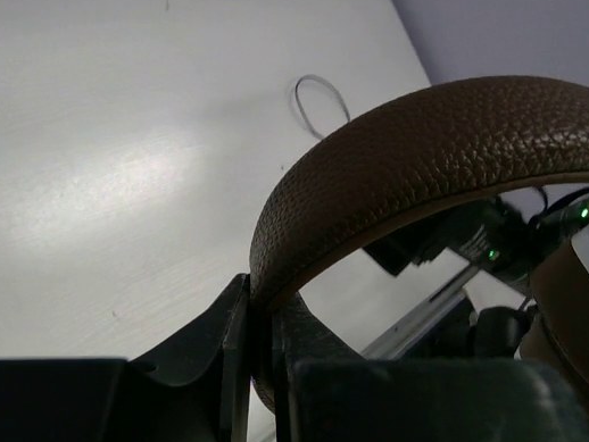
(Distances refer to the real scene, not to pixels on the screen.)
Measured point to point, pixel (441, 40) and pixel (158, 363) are 33.3 inches apart.
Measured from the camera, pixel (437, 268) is 28.1 inches away.
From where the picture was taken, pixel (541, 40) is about 27.0 inches away.
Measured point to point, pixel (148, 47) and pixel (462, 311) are 23.1 inches apart.
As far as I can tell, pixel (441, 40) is 31.3 inches from the camera.
